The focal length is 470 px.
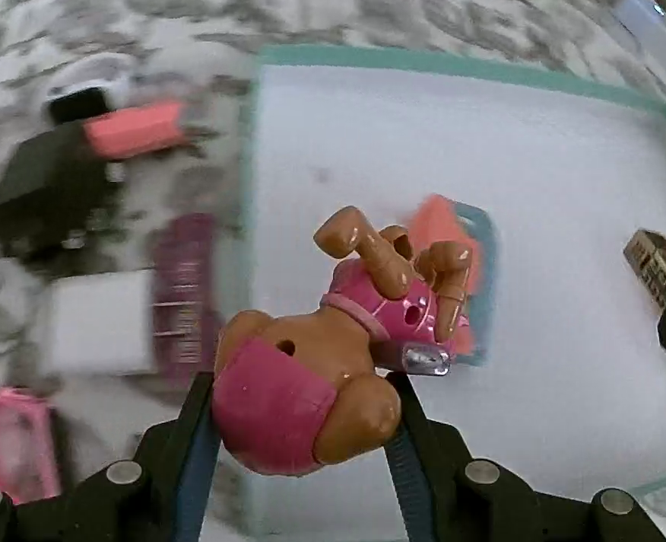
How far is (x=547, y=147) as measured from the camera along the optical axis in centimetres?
25.6

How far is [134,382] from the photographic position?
18.8cm

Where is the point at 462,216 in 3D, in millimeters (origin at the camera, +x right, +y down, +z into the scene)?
(59, -24, 206)

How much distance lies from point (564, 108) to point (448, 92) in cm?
8.4

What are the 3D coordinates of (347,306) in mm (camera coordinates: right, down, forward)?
(3, 8, 112)

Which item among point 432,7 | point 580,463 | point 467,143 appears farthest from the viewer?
point 432,7

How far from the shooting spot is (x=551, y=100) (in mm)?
262

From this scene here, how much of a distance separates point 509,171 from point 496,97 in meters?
0.052

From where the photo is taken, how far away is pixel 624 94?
25.3 cm

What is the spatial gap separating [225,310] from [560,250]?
17.5cm

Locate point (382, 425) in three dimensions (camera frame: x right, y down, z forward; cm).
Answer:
(1.1, 3.2, 9.5)

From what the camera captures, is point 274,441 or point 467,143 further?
point 467,143

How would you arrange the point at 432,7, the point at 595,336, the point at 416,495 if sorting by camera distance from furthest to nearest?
1. the point at 432,7
2. the point at 595,336
3. the point at 416,495

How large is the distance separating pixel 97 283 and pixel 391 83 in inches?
7.43

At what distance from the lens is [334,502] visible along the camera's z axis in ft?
0.585

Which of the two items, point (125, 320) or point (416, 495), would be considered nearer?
point (416, 495)

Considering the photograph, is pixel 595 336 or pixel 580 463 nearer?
pixel 580 463

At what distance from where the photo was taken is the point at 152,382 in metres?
0.189

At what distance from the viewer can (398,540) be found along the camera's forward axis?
0.533 ft

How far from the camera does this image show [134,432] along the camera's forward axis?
0.180 meters

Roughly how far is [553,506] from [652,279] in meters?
0.140

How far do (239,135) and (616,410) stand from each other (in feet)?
0.808

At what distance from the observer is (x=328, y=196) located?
227 mm
